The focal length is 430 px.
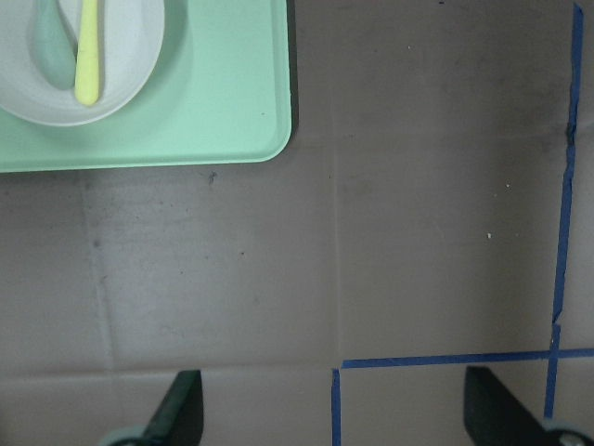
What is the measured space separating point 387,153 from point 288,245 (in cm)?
13.4

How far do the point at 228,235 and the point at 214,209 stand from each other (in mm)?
30

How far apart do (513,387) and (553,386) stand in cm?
4.5

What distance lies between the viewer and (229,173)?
0.42 meters

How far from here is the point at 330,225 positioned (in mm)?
435

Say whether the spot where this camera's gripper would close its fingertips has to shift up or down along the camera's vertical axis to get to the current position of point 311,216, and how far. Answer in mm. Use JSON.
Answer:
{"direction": "up", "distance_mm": 65}

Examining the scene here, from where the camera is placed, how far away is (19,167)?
1.374 feet

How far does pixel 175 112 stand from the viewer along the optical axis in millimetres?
409

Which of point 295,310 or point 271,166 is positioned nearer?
point 271,166

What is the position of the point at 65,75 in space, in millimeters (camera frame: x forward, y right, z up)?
(399, -216, 138)

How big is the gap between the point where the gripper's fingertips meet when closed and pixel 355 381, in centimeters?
33.5

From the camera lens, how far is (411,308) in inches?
17.90

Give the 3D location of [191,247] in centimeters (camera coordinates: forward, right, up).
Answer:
(43.8, -10.8, -2.3)

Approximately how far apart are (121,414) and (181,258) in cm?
19.6

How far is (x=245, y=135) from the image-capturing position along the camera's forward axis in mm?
414

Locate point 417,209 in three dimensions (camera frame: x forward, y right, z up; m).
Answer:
(0.432, 0.119, 0.015)

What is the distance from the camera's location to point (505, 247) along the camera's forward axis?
441mm

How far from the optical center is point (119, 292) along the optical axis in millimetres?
447

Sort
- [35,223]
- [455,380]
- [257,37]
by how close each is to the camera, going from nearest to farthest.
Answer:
[257,37], [35,223], [455,380]

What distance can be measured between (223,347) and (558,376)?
1.211ft

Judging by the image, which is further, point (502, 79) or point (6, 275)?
point (6, 275)

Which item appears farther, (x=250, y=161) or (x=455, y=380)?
(x=455, y=380)

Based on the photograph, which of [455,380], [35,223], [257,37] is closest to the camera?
[257,37]

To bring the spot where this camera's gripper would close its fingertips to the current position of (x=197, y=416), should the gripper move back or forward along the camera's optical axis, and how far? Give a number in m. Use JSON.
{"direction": "back", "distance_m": 0.021}

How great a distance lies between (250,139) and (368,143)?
0.11 m

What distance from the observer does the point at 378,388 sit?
47.4 centimetres

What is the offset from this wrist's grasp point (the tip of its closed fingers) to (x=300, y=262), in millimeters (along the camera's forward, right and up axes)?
(282, -10, 19)
